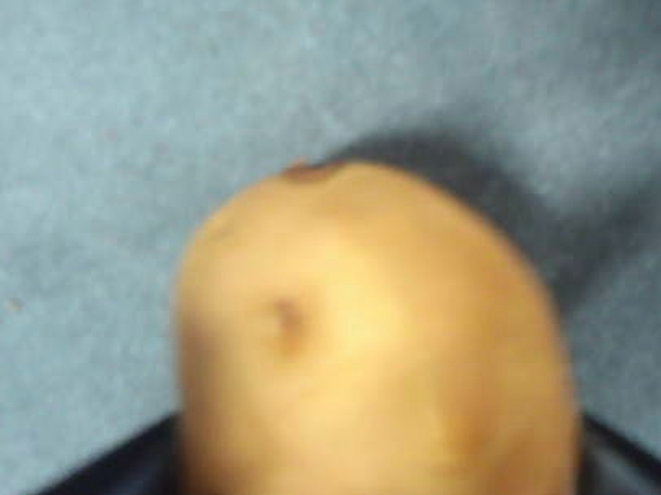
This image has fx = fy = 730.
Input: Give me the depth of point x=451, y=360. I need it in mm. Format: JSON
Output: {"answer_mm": 93}
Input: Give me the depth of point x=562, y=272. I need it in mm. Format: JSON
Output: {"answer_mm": 140}
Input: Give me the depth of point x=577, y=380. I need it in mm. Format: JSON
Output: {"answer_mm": 145}
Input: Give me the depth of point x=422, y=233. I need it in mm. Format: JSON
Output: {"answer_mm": 100}
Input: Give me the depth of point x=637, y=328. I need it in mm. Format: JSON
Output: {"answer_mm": 141}
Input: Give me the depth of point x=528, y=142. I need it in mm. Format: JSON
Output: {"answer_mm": 134}
